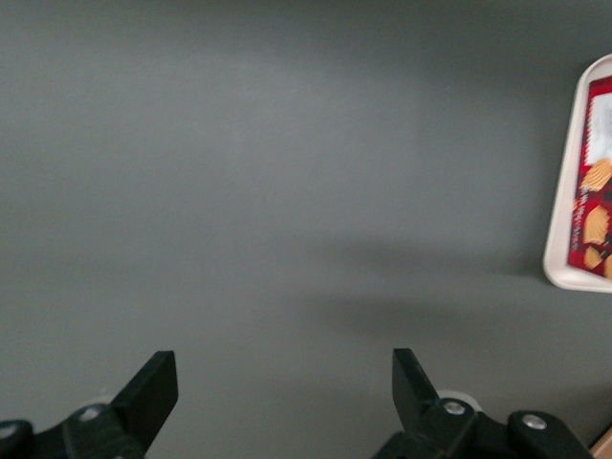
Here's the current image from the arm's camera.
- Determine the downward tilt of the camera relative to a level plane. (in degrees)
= 78
